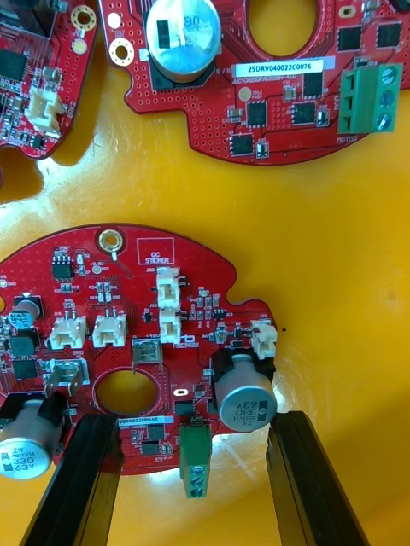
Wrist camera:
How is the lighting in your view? The scene is brightly lit, with some glare reflecting off the shiny yellow surface.
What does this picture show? It shows red circuit boards fitted with electronic components, lying on a yellow-orange surface, with two dark gripper fingers reaching in from the bottom edge.
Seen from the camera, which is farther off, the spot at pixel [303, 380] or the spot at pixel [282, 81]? the spot at pixel [303, 380]
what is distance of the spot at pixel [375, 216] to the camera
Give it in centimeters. 10.7 cm
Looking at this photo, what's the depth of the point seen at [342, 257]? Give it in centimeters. 10.9 cm
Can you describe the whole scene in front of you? Red circuit boards with rounded outlines lie on a glossy yellow-orange surface, one in the lower left and others cut off by the top edge. They carry silver cylindrical capacitors, white connectors, green terminal blocks and small black chips. Your two gripper fingers come in from the bottom, on either side of a green terminal block on the lower board.
